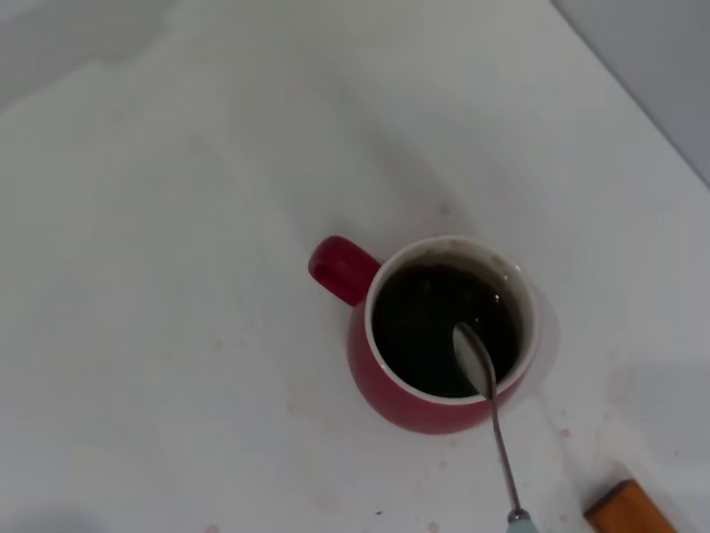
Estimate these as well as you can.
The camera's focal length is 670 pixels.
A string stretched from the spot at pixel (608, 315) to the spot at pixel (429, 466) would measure 135mm.
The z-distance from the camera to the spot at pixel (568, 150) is 421mm.
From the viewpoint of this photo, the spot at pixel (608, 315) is 388mm away.
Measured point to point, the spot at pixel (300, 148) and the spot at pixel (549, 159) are 155mm apart.
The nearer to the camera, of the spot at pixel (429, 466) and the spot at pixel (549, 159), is the spot at pixel (429, 466).
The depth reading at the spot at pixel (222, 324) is 377mm.
